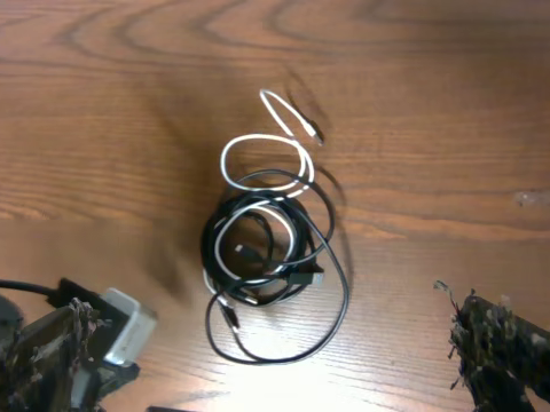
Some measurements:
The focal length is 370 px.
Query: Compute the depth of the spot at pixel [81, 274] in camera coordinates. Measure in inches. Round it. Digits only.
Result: 18
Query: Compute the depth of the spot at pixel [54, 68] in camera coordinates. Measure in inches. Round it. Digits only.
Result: 19
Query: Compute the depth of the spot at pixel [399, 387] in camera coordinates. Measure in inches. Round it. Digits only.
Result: 15
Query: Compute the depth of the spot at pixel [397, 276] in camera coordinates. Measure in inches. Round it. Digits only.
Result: 15
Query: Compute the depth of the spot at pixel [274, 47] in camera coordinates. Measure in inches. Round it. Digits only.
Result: 17
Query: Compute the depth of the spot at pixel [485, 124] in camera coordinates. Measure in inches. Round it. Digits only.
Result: 15
